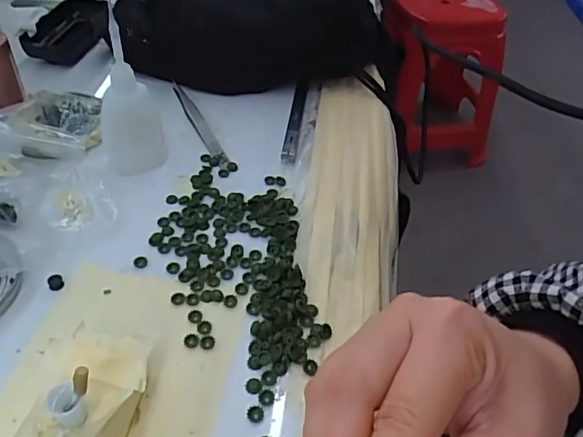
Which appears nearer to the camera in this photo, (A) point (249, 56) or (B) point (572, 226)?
(A) point (249, 56)

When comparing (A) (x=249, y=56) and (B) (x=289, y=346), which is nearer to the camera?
(B) (x=289, y=346)

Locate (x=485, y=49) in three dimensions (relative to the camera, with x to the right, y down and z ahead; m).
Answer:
(0.558, -0.485, 1.461)

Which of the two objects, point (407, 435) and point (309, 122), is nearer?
point (407, 435)

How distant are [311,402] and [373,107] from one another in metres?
0.33

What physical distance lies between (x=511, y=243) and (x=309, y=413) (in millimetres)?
1596

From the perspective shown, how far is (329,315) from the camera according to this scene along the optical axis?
30.3cm

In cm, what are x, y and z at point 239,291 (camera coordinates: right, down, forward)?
(-3.1, 4.4, 31.4)

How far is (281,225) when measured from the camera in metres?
0.35

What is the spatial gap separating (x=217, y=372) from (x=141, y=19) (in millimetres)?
330

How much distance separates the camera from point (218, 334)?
29.3cm

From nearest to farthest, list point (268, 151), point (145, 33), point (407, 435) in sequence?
point (407, 435)
point (268, 151)
point (145, 33)

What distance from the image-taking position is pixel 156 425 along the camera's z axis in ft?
0.84

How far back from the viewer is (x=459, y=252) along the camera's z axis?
1.64 metres

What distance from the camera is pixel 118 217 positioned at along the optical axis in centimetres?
34.0

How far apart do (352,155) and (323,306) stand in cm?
14.9

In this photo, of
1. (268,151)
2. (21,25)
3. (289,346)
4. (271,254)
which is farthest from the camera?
(21,25)

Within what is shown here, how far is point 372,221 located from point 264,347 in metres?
0.12

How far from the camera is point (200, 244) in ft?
1.10

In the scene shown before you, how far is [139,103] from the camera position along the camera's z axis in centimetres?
35.5

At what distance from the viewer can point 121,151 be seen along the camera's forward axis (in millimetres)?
372

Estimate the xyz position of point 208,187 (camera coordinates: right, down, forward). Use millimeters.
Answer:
(-60, -23, 374)

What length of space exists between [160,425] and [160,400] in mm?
12
